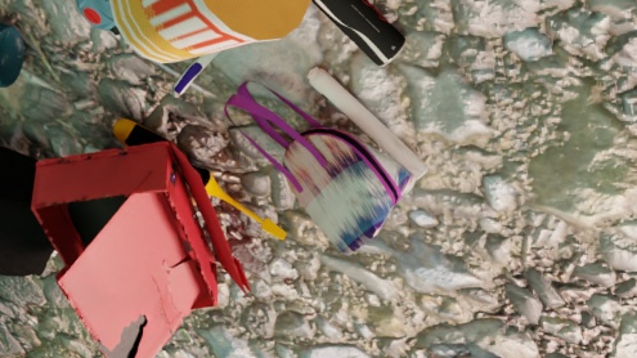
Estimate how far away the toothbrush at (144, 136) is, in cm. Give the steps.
Opposite edges: (112, 125), (285, 232)
Real span across the view ≈ 19.4 cm
Apparent span = √((285 - 112)² + (232 - 125)²) = 203 px
Focal length ≈ 1180 px
Distance from the camera = focal length · real span / apparent span = 1180 · 19.4 / 203 = 112.8 cm
